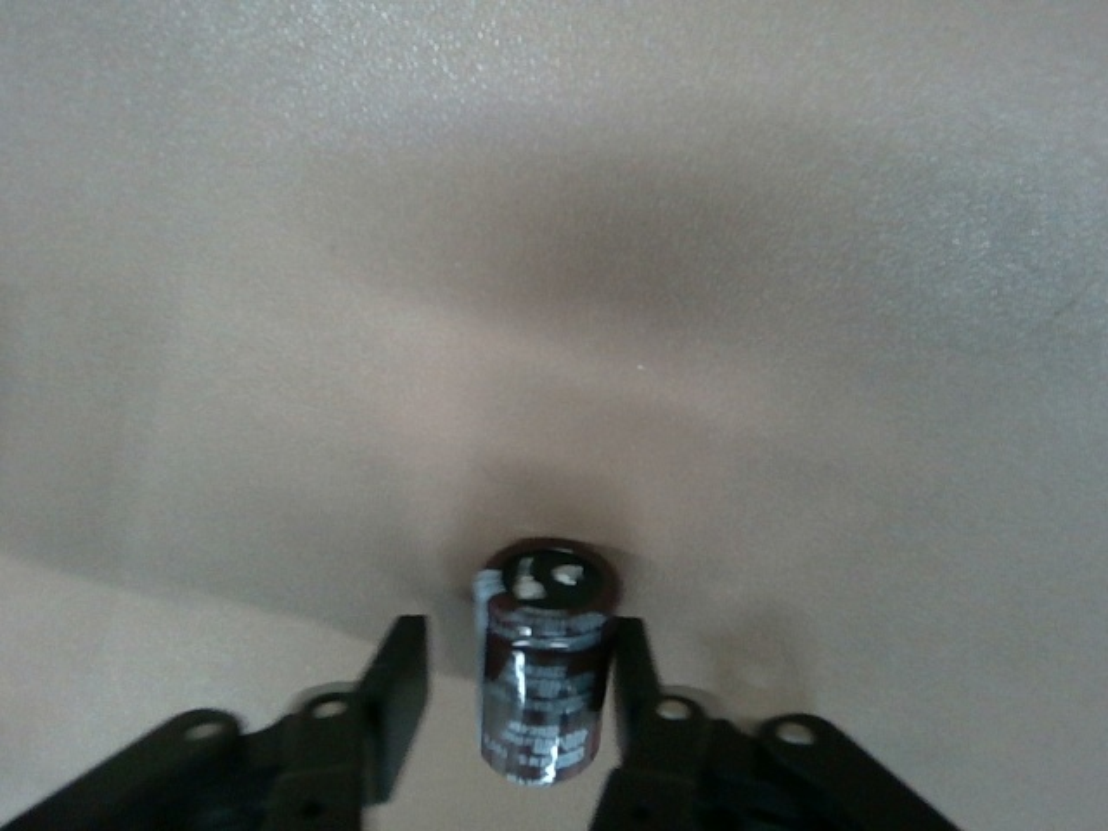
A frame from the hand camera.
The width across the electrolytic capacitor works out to 2.8 cm.
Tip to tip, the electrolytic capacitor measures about 5.2 cm.
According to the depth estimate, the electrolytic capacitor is 13.4 cm from the camera.
